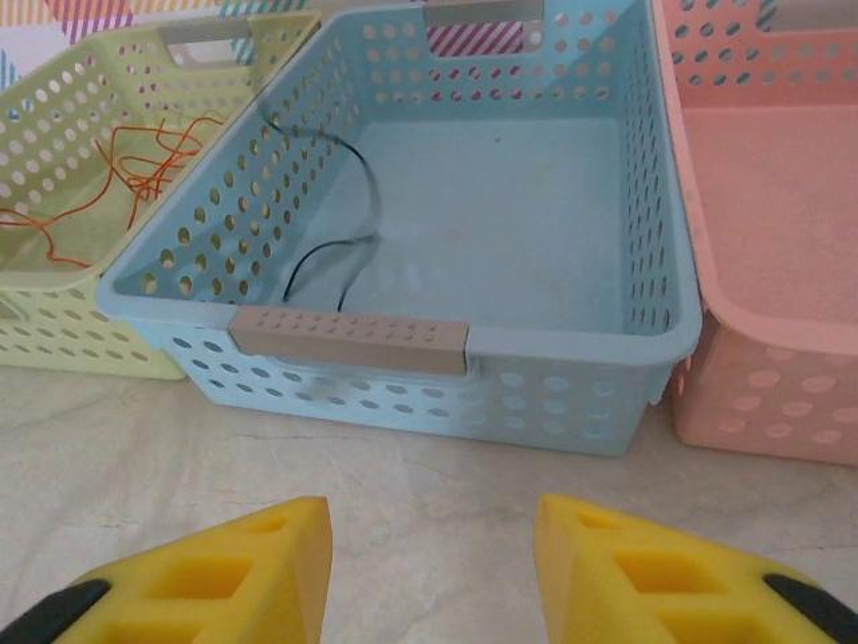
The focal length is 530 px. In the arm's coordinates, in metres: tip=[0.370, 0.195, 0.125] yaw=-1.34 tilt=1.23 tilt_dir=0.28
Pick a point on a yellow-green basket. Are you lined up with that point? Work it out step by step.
Yellow-green basket: at (81, 336)
Spot straight below the gripper: below the image
Error right in the image: about -0.175 m
Error up in the image: about 0.129 m
Image right, in the arm's axes = (cos(yaw), sin(yaw)) = (cos(-1.34), sin(-1.34)) = (0.229, -0.973)
Image up, in the arm's axes = (-sin(yaw), cos(yaw)) = (0.973, 0.229)
Move = error right * image right + error up * image up = -0.175 * (0.229, -0.973) + 0.129 * (0.973, 0.229) = (0.085, 0.200) m
New position = tip + move = (0.370, 0.195) + (0.085, 0.200) = (0.455, 0.395) m
Length of the move = sqrt(0.085^2 + 0.200^2) = 0.217 m
Lined up (within 0.02 m)? 0.217 >= 0.02, so no
